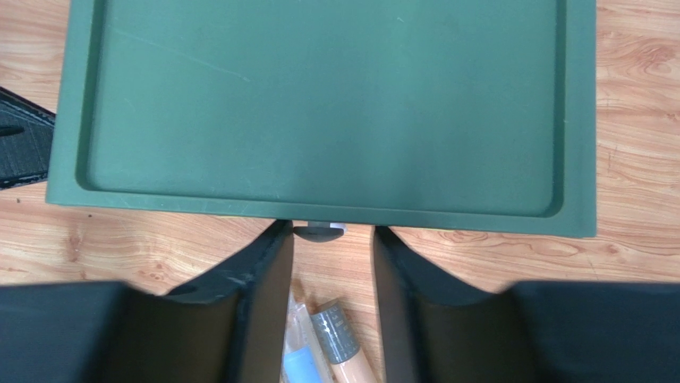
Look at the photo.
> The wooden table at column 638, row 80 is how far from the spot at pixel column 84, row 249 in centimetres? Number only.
57.1
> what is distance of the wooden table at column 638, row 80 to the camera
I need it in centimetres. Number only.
32.9
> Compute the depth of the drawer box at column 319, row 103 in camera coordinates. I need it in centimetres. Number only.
11.6
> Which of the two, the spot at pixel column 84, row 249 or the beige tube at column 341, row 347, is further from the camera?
spot at pixel column 84, row 249
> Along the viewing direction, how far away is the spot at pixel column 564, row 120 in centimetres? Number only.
10.8
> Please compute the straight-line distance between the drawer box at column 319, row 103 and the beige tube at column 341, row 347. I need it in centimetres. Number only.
24.0
